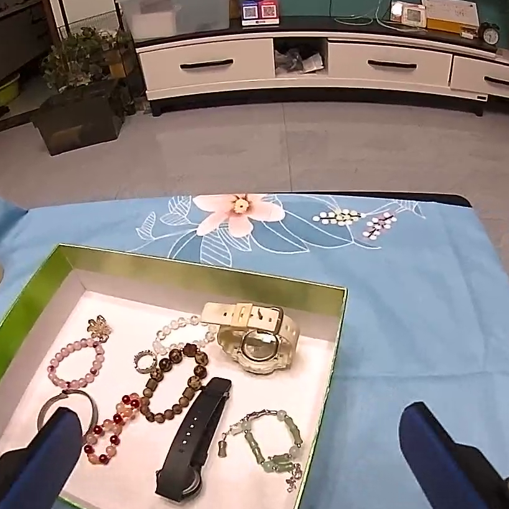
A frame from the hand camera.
Which is nearer to the camera, would you say: the box seen at column 185, row 7 or the cream watch? Answer: the cream watch
For this image, determine the depth of the gold brooch. Answer: roughly 35.1 cm
With the gripper opened to 20 cm, will the cream watch fit between the fingers? Answer: yes
How far apart, point to point, are the box seen at column 185, row 7 and the cream watch seen at column 257, row 345? Answer: roughly 160.5 cm
